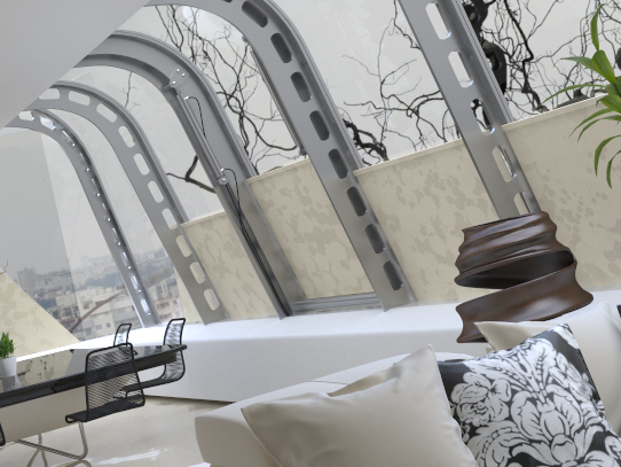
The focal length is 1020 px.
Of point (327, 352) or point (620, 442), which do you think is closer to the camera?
point (620, 442)

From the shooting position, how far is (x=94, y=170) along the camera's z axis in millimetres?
11009

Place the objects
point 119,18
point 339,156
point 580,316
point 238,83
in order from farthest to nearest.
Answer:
1. point 238,83
2. point 339,156
3. point 119,18
4. point 580,316

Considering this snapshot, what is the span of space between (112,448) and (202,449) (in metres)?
5.09

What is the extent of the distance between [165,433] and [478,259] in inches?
172

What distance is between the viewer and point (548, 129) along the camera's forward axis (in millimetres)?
5587

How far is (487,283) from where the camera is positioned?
528 cm

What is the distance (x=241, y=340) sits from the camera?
28.4ft

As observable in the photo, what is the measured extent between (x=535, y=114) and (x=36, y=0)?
2.79 meters

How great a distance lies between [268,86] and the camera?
7.07 m

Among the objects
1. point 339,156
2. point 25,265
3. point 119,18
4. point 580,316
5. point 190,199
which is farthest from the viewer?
point 25,265

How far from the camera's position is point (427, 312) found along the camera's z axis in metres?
6.72

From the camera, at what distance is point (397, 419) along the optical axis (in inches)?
109

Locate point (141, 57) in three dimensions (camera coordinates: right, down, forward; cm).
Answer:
(-135, -140, 807)

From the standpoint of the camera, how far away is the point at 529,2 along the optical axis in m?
5.37

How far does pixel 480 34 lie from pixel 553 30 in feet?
1.67

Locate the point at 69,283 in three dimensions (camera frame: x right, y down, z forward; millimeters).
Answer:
(-2715, 567, 11281)

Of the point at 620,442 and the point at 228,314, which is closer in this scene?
the point at 620,442

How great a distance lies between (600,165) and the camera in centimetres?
543

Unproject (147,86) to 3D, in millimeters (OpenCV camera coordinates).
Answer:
(-1450, -1301, 8971)

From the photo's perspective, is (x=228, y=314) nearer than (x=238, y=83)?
No

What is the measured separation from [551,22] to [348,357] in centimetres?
291

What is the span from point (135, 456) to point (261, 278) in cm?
182
